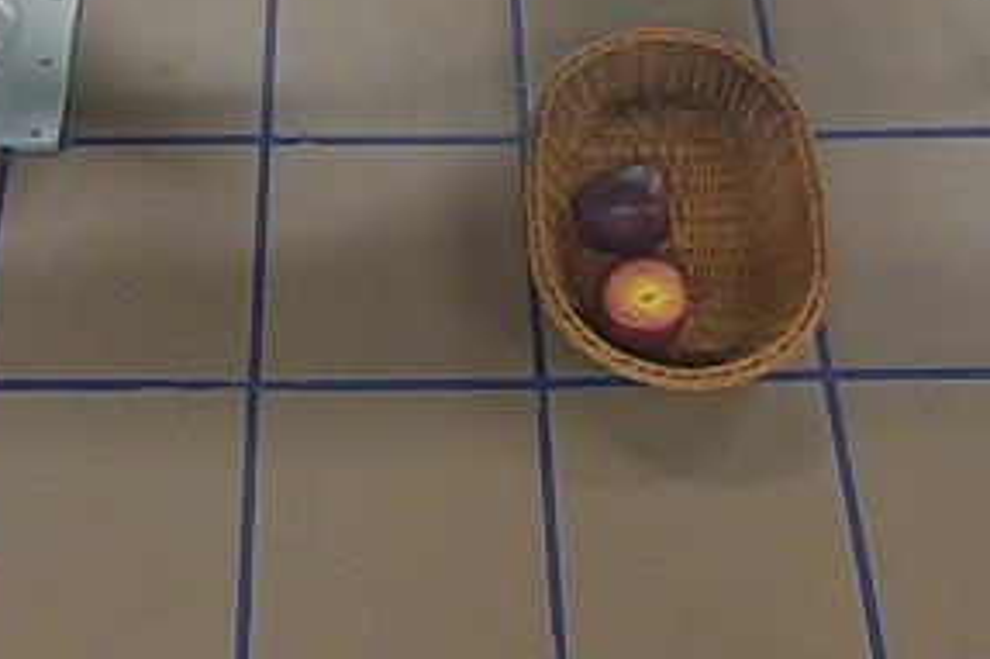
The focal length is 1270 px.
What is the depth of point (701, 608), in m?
0.97
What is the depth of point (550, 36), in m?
1.24
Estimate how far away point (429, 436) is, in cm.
103.9
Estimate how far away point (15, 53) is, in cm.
120.2
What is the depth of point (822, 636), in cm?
95.7
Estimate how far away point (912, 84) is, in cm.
120.4
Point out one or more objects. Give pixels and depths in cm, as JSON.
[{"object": "red apple", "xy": [646, 301], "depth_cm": 100.9}]
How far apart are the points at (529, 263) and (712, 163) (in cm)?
19.5
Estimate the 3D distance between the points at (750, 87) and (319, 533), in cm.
54.5
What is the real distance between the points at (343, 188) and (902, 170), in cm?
50.8
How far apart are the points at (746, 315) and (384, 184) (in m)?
0.34
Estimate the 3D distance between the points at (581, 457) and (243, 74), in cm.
48.1
